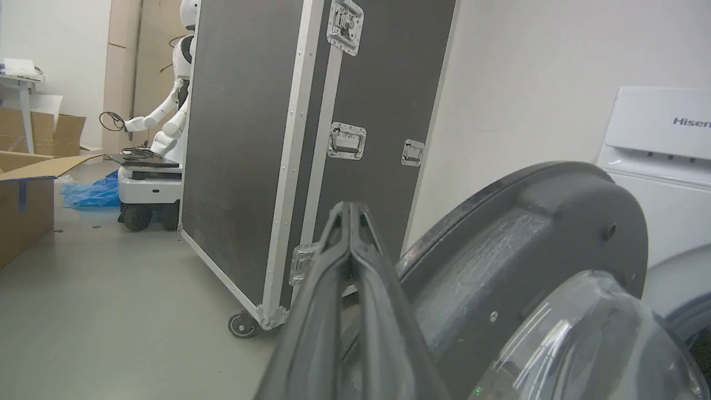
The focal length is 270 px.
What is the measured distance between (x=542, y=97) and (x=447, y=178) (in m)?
0.431

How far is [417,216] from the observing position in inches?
49.16

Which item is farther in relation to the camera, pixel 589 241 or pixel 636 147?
pixel 636 147

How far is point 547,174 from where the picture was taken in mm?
194

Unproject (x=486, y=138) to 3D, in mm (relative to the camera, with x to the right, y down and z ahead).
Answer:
(505, -209, 1023)

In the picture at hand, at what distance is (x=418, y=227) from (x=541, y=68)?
2.445 feet

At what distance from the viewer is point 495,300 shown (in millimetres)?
159

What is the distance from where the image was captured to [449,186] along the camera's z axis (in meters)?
1.133

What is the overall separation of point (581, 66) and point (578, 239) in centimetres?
90.9

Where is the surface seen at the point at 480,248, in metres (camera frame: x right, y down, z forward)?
(0.078, 0.034, 0.166)

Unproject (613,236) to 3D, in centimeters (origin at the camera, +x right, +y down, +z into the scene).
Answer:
(21.7, 3.6, 21.7)

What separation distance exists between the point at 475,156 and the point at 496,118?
0.516 ft

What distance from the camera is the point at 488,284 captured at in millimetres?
157

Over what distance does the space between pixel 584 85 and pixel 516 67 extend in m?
0.222

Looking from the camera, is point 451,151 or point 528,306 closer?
point 528,306

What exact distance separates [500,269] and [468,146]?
3.317 feet

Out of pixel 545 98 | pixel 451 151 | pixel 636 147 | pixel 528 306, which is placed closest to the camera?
pixel 528 306

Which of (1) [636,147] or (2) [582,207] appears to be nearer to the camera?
(2) [582,207]

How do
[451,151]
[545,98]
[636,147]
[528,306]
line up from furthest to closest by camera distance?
[451,151] > [545,98] > [636,147] > [528,306]

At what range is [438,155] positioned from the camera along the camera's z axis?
3.827 feet

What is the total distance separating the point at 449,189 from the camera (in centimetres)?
113.3

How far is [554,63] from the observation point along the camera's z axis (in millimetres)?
848

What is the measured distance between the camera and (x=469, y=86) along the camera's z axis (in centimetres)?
106.3
